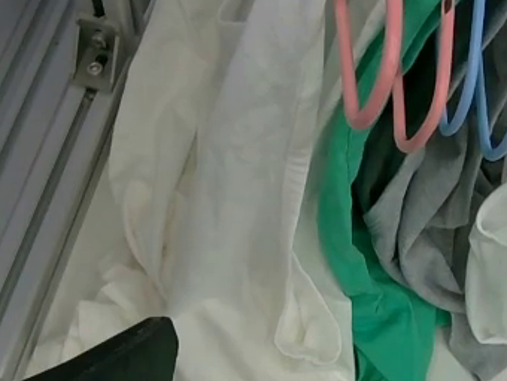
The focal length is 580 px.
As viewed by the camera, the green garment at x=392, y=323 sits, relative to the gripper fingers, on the right.
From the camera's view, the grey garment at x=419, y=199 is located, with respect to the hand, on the right.
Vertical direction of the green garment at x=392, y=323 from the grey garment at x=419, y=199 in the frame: down
